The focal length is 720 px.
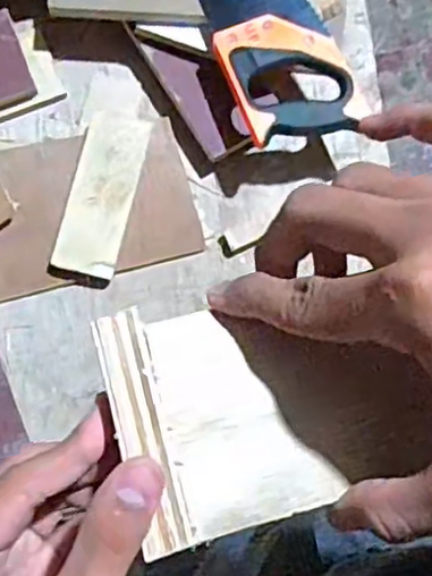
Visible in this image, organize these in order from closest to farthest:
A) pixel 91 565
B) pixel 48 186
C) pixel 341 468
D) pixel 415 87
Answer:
1. pixel 91 565
2. pixel 341 468
3. pixel 48 186
4. pixel 415 87

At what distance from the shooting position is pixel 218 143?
2.426 feet

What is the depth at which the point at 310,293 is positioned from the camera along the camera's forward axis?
0.247m

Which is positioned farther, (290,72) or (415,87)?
(415,87)

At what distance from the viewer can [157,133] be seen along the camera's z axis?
752mm

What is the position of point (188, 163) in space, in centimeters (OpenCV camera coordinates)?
(-2.9, -13.3, 77.0)

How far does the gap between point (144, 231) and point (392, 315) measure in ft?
1.807

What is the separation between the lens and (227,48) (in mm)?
694

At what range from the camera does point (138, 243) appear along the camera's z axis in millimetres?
749

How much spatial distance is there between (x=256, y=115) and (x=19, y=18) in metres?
0.285

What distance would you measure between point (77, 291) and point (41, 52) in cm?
26.1

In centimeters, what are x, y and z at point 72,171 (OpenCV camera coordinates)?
(-14.9, -12.0, 73.9)

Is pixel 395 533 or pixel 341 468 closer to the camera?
pixel 395 533

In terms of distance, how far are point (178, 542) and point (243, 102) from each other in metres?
0.511

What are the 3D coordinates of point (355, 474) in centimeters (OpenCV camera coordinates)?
(5.0, 6.7, 26.8)

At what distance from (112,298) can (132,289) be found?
0.87 inches

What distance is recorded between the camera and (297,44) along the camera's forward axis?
2.305 feet

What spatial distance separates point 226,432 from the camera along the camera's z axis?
0.270 meters

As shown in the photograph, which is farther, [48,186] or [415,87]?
[415,87]

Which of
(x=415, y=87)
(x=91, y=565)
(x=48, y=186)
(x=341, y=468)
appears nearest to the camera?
(x=91, y=565)

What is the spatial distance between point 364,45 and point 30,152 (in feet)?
1.260

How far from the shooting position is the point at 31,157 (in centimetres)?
73.7

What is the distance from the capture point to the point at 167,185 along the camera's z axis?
29.75 inches
